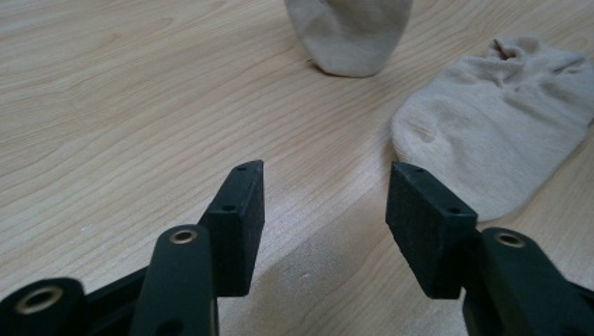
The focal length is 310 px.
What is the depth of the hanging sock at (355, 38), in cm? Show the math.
Actual size ≈ 6.3 cm
Edge pixels: (299, 38), (399, 38)
Apparent size = 399 - 299 = 100 px
Depth = focal length × actual size / apparent size = 310 × 6.3 / 100 = 19.5 cm
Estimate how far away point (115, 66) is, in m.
0.201
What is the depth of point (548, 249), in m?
0.128
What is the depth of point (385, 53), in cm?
19.6
